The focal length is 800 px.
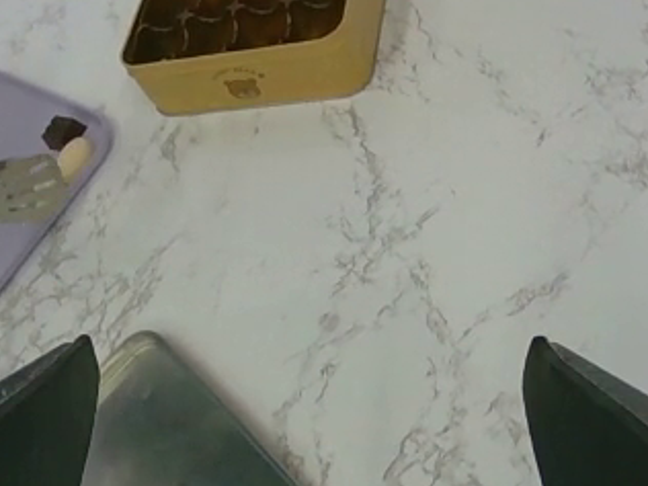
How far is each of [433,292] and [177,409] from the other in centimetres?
17.2

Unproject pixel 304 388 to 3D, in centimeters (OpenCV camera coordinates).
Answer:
(-1.1, 8.5, 46.8)

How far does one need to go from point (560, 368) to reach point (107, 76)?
618 mm

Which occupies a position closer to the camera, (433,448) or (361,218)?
(433,448)

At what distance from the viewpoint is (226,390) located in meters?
0.486

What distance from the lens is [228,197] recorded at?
56.3cm

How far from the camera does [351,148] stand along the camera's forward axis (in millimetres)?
547

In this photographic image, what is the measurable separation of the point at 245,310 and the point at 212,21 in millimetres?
222

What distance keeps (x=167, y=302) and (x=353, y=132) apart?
0.564ft

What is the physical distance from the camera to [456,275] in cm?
47.1

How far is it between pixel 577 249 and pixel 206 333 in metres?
0.233

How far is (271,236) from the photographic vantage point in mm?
533

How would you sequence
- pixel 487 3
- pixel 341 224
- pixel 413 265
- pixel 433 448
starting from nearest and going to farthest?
pixel 433 448 → pixel 413 265 → pixel 341 224 → pixel 487 3

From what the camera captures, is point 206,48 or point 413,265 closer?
point 413,265

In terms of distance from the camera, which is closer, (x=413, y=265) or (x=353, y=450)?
(x=353, y=450)

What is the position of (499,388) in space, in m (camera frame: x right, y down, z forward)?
(0.094, 0.078, 0.428)

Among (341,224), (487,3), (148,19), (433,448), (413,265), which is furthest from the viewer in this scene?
(148,19)

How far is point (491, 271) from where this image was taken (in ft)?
1.521

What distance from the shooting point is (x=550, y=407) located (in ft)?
0.436

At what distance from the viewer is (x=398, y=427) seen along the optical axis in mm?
437

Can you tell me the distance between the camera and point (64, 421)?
0.425ft

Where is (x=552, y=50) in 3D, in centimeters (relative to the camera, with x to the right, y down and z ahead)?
(15.1, -12.7, 52.9)

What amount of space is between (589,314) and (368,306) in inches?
4.99
